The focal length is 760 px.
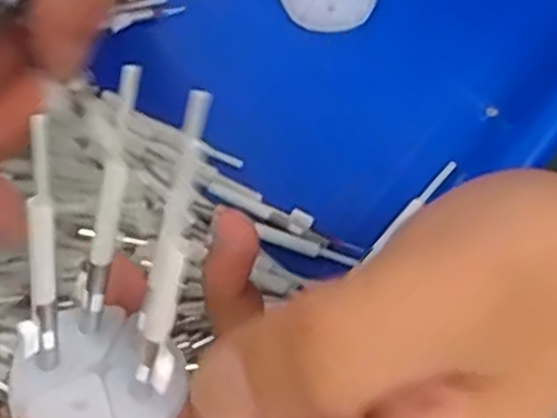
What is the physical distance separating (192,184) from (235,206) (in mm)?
17

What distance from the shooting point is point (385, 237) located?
0.899ft

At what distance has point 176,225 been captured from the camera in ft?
0.877

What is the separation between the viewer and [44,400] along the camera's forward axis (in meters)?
0.158

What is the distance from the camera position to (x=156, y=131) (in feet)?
0.904

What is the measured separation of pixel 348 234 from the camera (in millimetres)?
275

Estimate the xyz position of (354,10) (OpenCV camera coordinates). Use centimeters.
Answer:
(2.8, -7.5, 29.0)

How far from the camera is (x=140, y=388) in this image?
16.4cm

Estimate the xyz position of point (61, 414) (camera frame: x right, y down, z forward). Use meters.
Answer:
(-0.045, 0.043, 0.156)

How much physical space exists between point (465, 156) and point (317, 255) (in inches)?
2.58

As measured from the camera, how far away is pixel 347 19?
0.949 feet

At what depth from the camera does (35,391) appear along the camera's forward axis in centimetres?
15.9

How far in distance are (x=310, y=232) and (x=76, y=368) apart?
0.411 feet

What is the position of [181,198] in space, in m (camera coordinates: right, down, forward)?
(-0.035, -0.004, 0.271)

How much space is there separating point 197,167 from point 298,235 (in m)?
0.044

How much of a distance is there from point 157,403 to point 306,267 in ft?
0.376

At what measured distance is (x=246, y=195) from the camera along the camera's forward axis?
27.5cm
